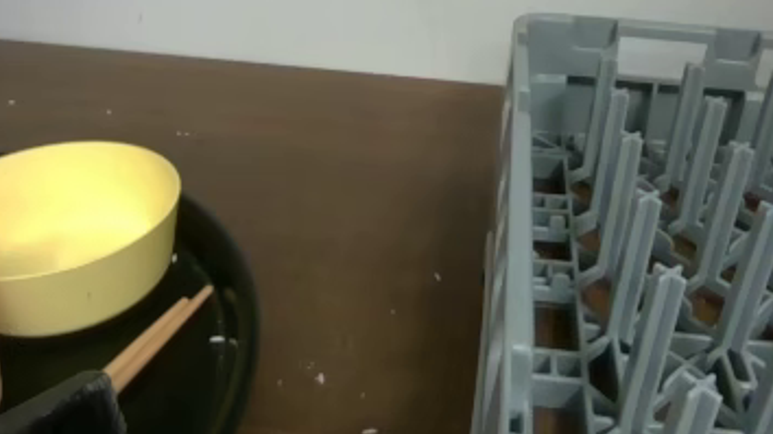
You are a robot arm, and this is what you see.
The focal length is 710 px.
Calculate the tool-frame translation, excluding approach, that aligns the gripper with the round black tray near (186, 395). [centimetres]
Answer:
11.6 cm left / 15.1 cm down
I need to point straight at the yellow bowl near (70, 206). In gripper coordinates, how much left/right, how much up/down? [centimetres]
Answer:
21.7 cm left / 12.0 cm down
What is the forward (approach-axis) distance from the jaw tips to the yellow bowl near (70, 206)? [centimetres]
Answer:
27.4 cm
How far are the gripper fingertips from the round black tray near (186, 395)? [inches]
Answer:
9.8 in
